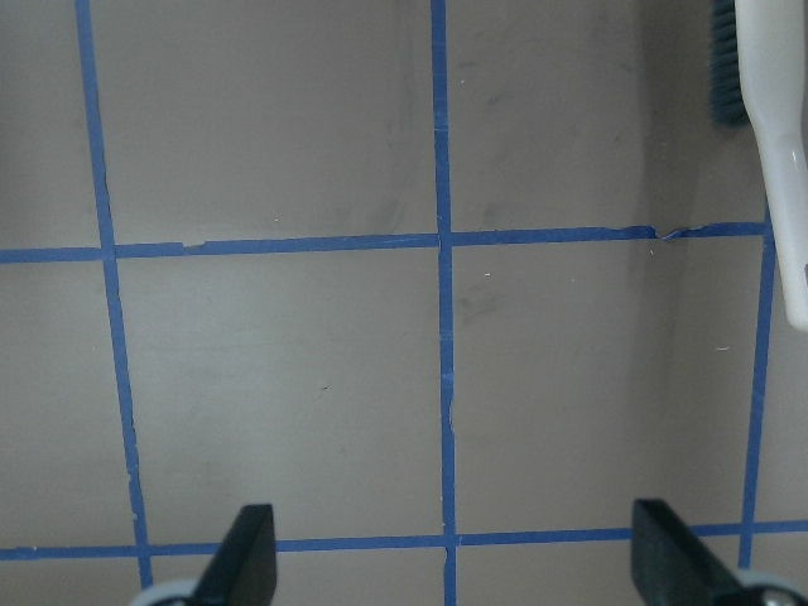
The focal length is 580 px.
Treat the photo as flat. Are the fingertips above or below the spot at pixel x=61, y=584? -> Above.
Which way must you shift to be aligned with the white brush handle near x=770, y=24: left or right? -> Right.
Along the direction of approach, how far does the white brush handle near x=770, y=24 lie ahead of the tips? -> Around 208 millimetres.
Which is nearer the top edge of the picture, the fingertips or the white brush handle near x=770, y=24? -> The white brush handle near x=770, y=24.
